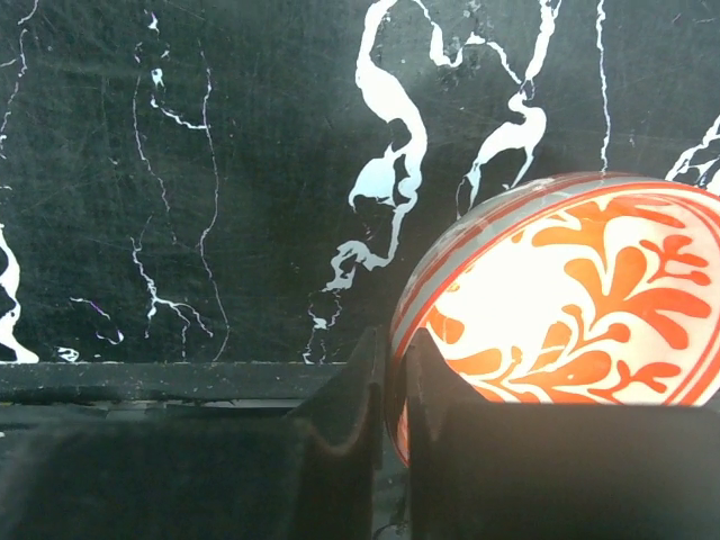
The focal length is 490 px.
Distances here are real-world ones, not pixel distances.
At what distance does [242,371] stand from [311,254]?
0.202 feet

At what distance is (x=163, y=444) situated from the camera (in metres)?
0.034

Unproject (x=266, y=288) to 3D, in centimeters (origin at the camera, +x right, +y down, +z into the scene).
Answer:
(-3.3, 0.7, 17.9)

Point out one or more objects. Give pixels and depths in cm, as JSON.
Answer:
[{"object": "small red-patterned bowl", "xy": [602, 304], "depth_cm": 16.7}]

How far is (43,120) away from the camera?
0.472 ft

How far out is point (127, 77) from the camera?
0.140 metres

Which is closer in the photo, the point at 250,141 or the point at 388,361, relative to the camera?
the point at 388,361

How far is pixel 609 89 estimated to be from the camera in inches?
6.03

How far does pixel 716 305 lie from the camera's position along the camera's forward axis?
0.144 metres

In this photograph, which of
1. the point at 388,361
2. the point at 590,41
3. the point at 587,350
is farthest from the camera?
the point at 587,350

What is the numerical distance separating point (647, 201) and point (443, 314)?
7.3 cm

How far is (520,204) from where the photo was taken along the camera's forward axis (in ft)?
0.390

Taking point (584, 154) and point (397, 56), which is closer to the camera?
point (397, 56)

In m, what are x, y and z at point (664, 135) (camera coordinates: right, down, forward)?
(0.108, -0.048, 0.163)

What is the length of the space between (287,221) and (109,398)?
0.358 ft

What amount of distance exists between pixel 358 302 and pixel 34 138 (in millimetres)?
111

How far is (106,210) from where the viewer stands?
159 mm

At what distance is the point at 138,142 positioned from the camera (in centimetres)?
14.9
